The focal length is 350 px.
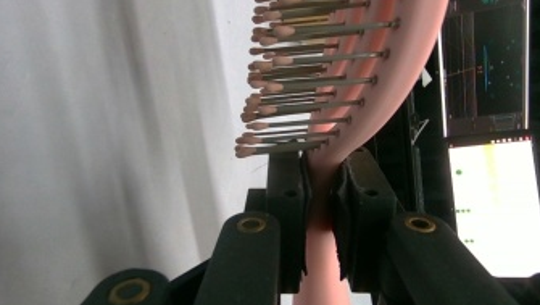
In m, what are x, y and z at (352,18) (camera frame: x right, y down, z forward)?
(0.019, -0.030, 0.078)

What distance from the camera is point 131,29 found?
115 millimetres

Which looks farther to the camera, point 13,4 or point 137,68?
point 137,68

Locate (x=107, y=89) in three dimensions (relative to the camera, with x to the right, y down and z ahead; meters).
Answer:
(-0.047, -0.018, 0.105)

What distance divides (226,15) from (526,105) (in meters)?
1.760

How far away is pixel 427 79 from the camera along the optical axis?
129.3 cm

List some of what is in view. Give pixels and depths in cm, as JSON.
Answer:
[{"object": "bristles", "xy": [302, 65], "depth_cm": 8.5}]

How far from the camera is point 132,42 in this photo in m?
0.116

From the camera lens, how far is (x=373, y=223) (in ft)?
0.250

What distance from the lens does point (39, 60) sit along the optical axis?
87mm

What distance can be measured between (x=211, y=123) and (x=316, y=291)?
0.088m

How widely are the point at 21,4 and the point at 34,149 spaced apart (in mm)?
34

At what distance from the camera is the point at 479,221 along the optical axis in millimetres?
1545

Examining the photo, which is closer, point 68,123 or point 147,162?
point 68,123

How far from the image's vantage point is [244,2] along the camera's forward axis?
0.638 feet

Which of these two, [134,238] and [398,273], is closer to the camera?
[398,273]

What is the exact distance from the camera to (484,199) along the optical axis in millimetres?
1537
